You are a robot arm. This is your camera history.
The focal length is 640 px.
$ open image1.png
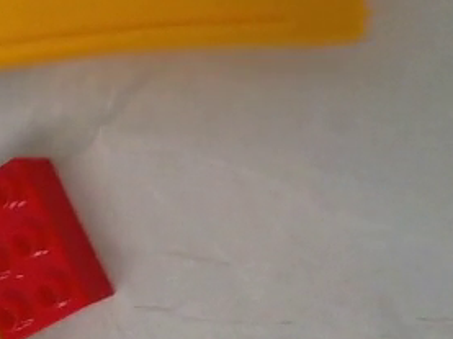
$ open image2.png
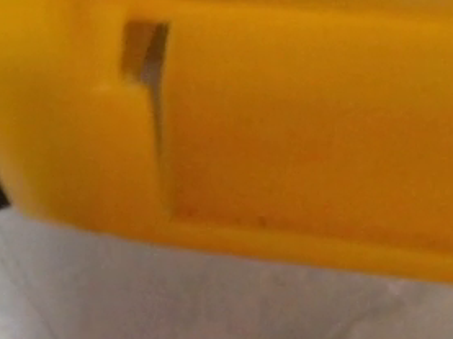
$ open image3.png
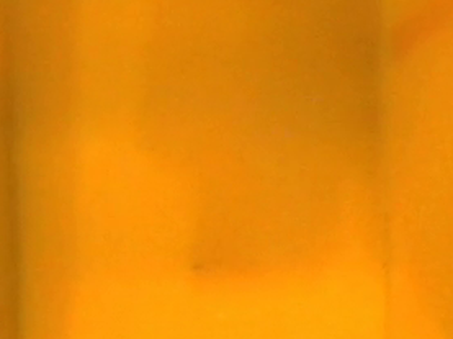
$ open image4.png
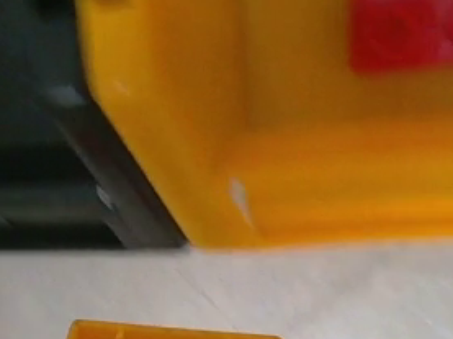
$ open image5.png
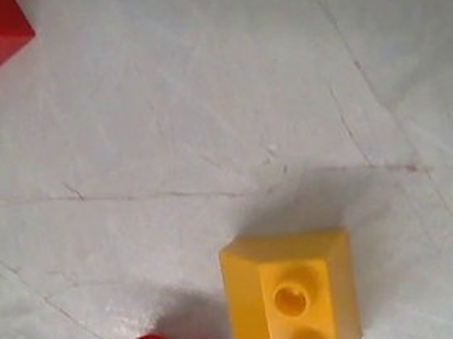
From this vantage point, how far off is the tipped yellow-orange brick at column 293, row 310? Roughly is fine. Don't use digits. Fifteen centimetres.
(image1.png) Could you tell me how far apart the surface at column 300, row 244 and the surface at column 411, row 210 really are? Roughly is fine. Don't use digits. Three centimetres.
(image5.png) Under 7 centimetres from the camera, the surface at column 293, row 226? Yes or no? No.
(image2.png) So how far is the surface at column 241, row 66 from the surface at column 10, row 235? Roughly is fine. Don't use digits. Six centimetres.
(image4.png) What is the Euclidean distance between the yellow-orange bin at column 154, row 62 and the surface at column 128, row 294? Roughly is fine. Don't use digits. Eleven centimetres.
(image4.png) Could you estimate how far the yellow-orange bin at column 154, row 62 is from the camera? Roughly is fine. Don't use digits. Ten centimetres.
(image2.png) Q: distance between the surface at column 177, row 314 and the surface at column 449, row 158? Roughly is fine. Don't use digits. Six centimetres.
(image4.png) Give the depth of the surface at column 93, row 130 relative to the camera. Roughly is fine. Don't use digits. Eleven centimetres.
